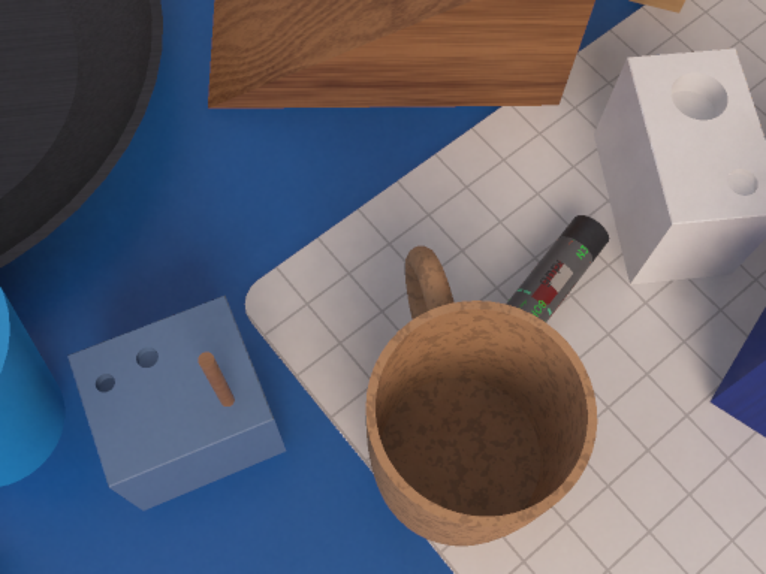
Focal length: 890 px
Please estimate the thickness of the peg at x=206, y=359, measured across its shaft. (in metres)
0.005
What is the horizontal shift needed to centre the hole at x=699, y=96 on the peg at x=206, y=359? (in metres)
0.222
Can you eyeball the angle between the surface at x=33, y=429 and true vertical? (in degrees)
7
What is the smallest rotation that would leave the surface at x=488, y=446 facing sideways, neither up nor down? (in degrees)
90
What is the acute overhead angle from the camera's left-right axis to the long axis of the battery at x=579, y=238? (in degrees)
52
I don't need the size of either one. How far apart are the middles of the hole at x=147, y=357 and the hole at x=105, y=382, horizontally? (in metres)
0.017
